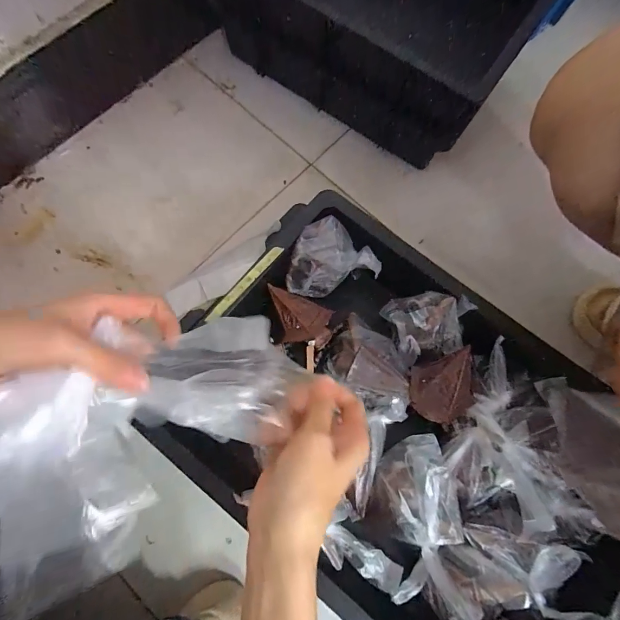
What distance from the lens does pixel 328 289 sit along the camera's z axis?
407mm

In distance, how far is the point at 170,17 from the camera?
556 mm

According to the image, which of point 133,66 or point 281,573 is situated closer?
point 281,573

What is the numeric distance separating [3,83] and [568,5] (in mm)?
880

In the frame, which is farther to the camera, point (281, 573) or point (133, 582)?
point (133, 582)

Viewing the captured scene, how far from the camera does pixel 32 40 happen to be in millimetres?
457

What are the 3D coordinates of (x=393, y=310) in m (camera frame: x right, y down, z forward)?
(0.092, 0.000, 0.393)

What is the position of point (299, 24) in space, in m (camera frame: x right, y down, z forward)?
(-0.017, -0.477, 0.596)

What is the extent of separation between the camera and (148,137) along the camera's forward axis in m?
0.58

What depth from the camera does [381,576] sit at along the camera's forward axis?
0.30m

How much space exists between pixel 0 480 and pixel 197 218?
0.42 m

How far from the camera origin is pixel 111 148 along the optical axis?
0.57m

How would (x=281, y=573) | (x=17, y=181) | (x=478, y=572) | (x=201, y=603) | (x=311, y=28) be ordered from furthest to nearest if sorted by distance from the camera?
(x=311, y=28)
(x=17, y=181)
(x=201, y=603)
(x=478, y=572)
(x=281, y=573)

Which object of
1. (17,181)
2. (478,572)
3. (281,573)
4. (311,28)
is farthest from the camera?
(311,28)

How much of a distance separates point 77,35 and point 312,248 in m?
0.48

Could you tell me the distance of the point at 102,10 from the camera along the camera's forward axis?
501 millimetres

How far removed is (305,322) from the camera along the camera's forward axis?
39.4cm

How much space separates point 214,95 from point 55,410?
577mm

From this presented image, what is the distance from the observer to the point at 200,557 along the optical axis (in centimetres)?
45.4

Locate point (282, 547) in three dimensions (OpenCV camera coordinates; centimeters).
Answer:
(-1.5, 13.3, 20.1)

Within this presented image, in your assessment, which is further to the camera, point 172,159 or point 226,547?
point 172,159

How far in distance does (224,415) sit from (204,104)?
559 millimetres

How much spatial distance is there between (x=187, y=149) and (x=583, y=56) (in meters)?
0.51
